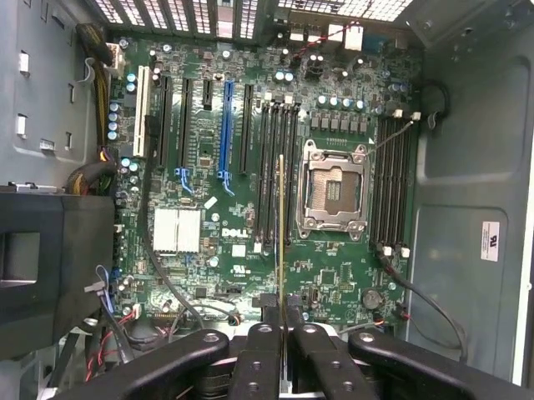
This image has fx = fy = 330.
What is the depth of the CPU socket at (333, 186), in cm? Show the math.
Physical size ≈ 8.4 cm
Edges: (330, 230), (336, 150)
Apparent size = √((336 − 330)² + (230 − 150)²) = 80 px
Depth = focal length × physical size / apparent size = 330 × 8.4 / 80 = 34.6 cm
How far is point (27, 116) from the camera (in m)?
0.208
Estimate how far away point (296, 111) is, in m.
0.334
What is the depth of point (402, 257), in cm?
36.1
